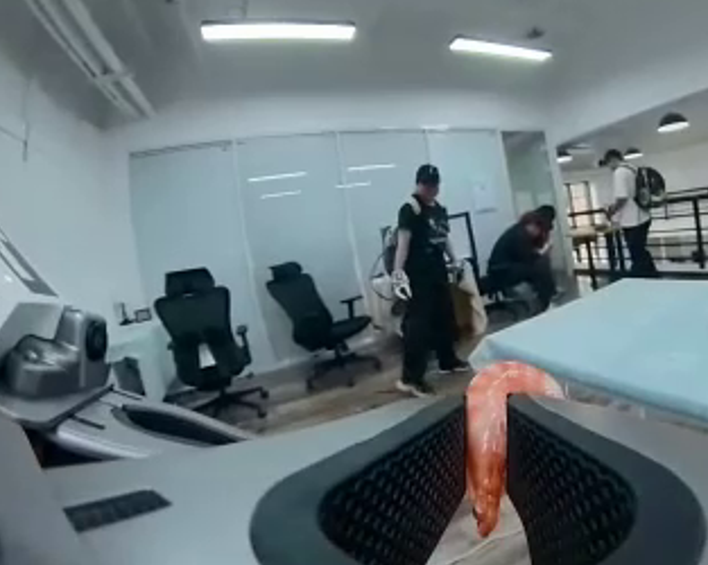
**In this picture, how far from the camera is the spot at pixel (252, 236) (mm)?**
3383 mm.

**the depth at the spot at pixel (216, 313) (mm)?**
2394 mm.

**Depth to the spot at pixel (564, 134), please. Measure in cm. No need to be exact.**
361 cm.

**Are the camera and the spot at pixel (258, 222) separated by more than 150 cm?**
Yes.

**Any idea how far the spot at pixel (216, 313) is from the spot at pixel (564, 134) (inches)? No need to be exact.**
171 in.

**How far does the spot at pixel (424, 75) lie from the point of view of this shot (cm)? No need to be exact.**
345 cm.

